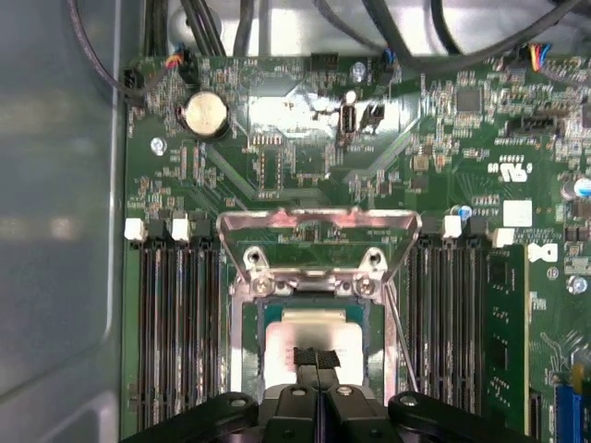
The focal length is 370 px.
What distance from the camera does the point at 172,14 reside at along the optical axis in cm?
19.4

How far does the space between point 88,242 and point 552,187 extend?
210mm

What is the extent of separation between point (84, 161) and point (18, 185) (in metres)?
0.037

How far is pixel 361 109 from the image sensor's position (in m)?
0.173

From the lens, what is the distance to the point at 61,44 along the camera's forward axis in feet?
0.439

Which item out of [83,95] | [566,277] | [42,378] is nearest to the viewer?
[42,378]

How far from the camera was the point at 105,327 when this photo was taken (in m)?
0.164

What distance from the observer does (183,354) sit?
0.562ft

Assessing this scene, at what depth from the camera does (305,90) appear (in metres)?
0.175

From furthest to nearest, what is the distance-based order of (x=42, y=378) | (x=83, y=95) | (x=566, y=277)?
(x=566, y=277)
(x=83, y=95)
(x=42, y=378)

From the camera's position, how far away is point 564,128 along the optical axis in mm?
168

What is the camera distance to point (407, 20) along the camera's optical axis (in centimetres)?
18.7

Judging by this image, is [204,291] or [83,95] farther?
[204,291]

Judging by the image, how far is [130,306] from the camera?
172mm

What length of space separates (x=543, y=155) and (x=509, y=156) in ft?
0.052

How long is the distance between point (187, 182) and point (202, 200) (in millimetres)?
11

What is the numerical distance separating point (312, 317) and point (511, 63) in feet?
0.500

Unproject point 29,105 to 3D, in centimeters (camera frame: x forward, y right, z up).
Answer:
(11.9, -8.7, 4.0)

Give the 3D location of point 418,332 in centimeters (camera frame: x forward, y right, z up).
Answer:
(16.8, 5.7, -4.9)

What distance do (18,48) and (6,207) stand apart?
0.051 meters

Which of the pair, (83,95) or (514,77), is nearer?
(83,95)

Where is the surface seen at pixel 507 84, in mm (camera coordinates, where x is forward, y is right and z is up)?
(172, 101, 67)
